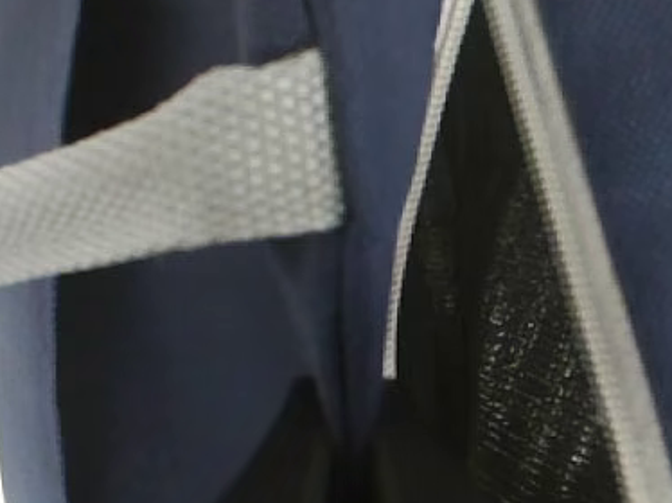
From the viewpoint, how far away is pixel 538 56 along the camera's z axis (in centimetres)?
12.1

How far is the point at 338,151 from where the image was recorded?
111mm

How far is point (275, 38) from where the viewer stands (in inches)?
4.36

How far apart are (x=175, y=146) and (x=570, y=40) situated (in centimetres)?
5.5

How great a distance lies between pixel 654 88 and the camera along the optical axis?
0.12 meters

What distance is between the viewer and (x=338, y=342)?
0.12m

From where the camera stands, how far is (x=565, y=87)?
12.1 centimetres

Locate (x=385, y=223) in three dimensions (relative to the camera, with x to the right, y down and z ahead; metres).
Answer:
(0.006, -0.004, 0.112)

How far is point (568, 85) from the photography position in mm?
121

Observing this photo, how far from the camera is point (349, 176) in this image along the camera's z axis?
4.38 inches

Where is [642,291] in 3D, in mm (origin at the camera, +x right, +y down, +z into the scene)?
(42, 6, 122)

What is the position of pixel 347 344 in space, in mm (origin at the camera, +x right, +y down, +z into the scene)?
(2, 12, 114)

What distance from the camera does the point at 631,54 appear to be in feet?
0.39
